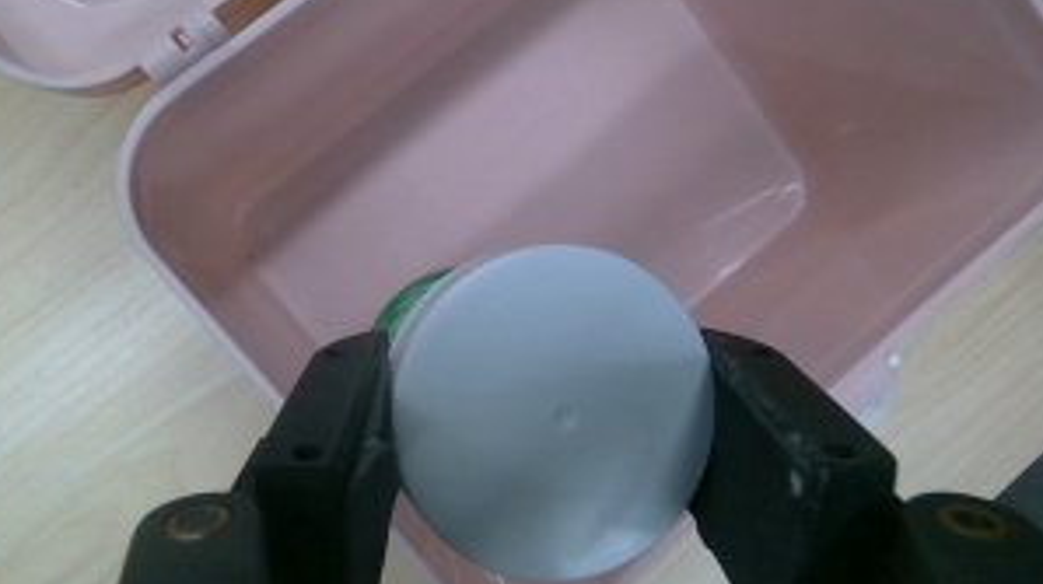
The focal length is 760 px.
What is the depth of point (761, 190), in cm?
32.0
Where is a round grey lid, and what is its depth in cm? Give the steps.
Location: (551, 431)
Edge pixels: (393, 412), (712, 412)
Size in pixels = 712 − 393 = 319 px
Physical size ≈ 3.8 cm
Depth = focal length × physical size ÷ size in pixels = 760 × 3.8 ÷ 319 = 9.1 cm
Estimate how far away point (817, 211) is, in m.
0.312
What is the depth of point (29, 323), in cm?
28.2
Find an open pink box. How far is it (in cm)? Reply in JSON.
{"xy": [603, 134], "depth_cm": 30.9}
